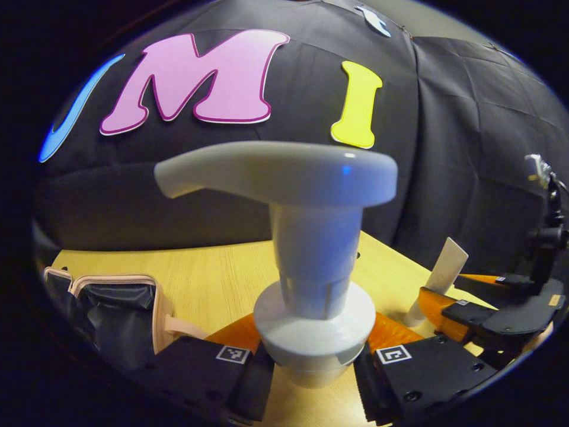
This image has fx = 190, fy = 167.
Please report the distance between the lens and the white plastic pump bottle at column 306, row 261. [inches]
2.1 inches
What depth does the camera see the spot at pixel column 272, row 355 at? [inches]
2.8 inches
How far back from the lens is the spot at pixel column 297, row 335? [inches]
2.5 inches
which is nearer, the spot at pixel column 338, row 283 or the spot at pixel column 174, row 230
the spot at pixel column 338, row 283
